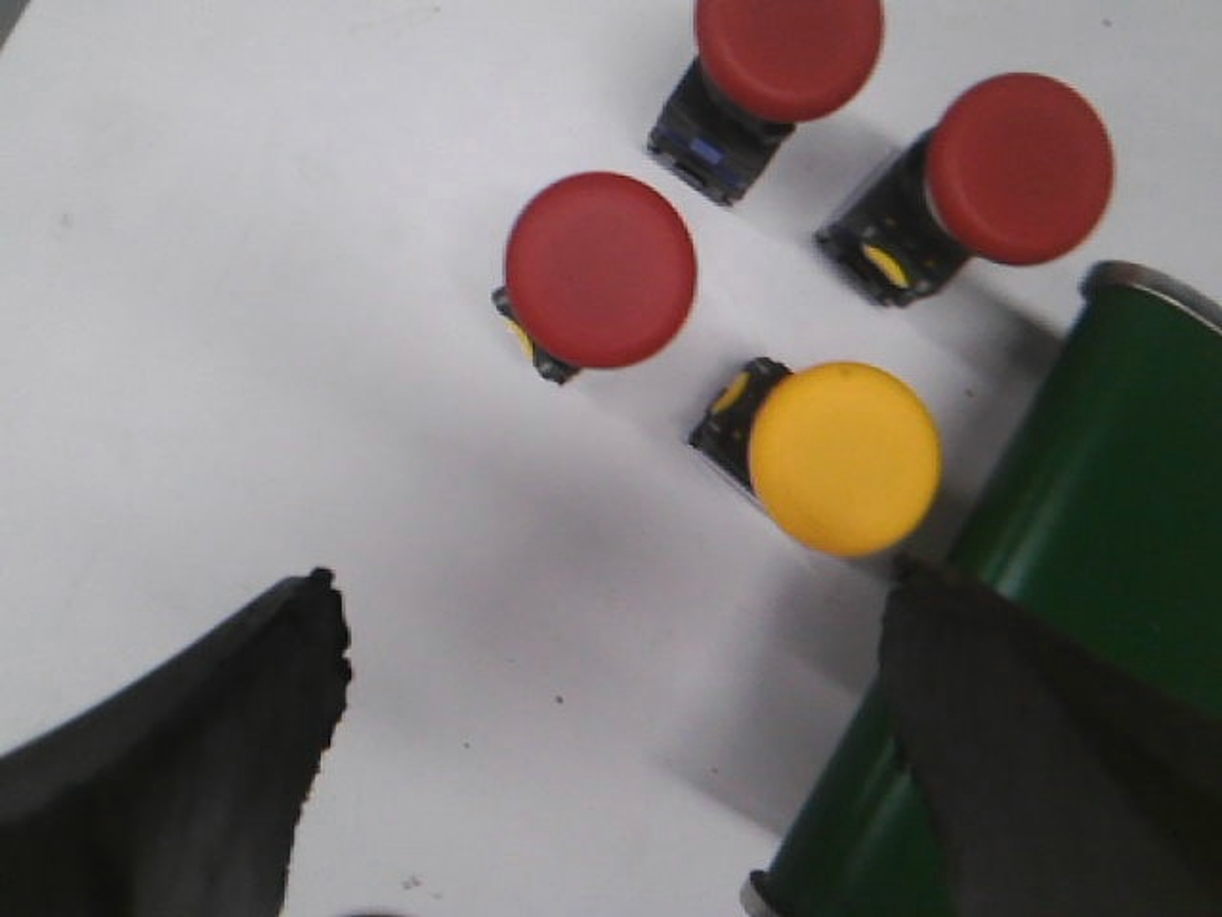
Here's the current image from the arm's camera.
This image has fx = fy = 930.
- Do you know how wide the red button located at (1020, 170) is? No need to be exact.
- 4 cm
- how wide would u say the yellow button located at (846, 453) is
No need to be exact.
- 4 cm
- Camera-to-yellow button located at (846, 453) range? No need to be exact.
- 19 cm
